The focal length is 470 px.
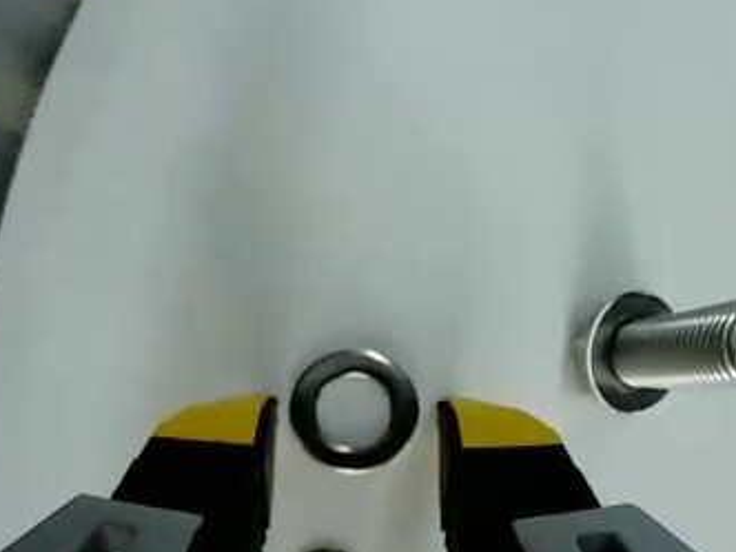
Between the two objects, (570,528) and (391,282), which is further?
(391,282)

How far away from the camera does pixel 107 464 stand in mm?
120

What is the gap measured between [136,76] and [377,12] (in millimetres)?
91

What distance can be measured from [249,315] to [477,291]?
0.065 meters

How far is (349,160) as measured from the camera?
0.139 meters

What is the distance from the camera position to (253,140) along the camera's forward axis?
139 millimetres

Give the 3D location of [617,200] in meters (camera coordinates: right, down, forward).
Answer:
(0.083, -0.022, 0.140)

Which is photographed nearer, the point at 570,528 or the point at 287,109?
the point at 570,528

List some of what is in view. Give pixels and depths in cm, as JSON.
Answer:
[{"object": "large upright bolt", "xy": [688, 346], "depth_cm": 8.3}, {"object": "large washer", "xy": [355, 409], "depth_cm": 12.7}]

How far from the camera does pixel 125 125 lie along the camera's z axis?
139 millimetres

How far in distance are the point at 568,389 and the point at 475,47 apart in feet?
0.383

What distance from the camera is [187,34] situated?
0.146 m

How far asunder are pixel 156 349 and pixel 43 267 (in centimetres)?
5.1

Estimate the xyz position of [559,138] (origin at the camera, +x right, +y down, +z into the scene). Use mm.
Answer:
(64, -43, 143)

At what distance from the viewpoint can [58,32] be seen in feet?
0.499

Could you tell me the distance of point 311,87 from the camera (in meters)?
0.143

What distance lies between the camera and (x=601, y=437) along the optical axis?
0.127 m
